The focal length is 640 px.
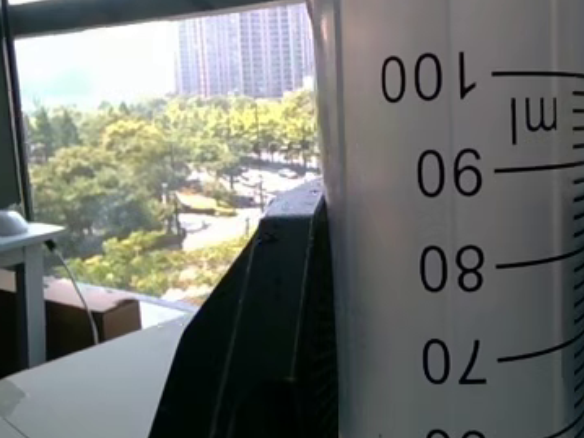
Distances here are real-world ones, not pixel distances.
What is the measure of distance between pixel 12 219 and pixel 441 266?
121.9cm

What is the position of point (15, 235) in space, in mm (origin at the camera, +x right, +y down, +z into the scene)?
(-472, 26, 1162)

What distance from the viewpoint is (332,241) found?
80 mm

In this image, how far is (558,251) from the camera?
7.0 cm

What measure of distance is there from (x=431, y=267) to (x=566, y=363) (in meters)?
0.020

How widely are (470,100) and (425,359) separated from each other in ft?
0.099

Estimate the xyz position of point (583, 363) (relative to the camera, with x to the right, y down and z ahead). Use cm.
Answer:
(3.5, 1.7, 7.5)

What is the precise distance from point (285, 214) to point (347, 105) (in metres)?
0.016

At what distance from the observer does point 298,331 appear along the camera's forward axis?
0.208 feet

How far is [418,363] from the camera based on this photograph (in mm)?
75

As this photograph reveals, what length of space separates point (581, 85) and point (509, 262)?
0.022m

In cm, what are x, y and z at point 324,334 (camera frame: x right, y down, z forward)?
(0.4, 1.3, 7.4)

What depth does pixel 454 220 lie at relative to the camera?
7.0 centimetres

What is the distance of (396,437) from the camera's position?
80mm

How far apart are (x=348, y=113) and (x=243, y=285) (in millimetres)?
23

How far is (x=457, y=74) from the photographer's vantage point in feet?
0.218

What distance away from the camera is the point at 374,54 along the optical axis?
0.229ft

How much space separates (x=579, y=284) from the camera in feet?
0.240
